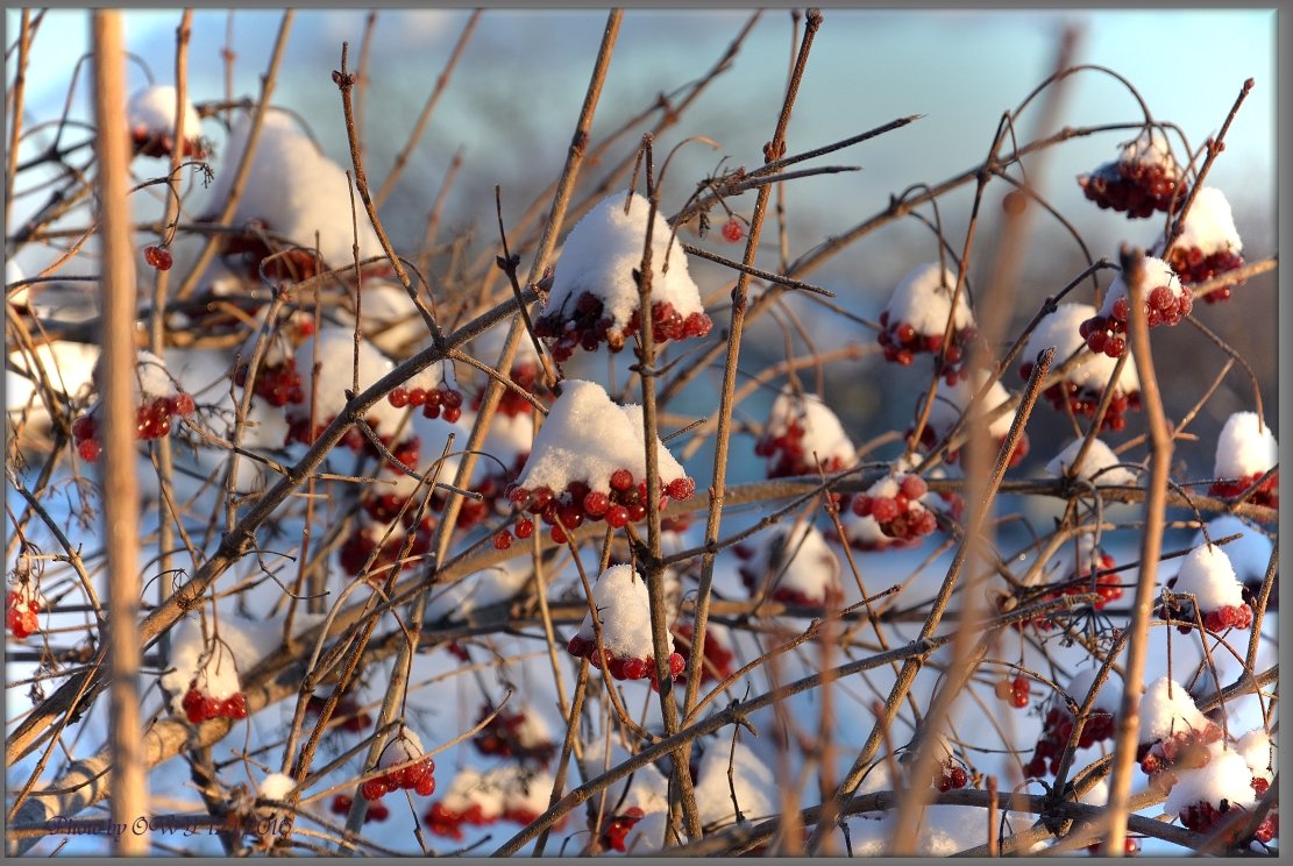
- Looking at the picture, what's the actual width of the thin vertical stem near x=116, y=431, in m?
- Best guess: 0.008 meters.
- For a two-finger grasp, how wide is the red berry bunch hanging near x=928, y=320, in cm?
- The red berry bunch hanging near x=928, y=320: about 6.1 centimeters.
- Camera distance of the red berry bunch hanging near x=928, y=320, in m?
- Looks like 1.024 meters.
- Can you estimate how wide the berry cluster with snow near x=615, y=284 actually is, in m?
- Best guess: 0.067 meters.
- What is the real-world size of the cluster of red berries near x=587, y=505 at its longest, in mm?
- Probably 86 millimeters.
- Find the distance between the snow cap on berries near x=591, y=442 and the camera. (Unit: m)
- It's 0.685 meters away.
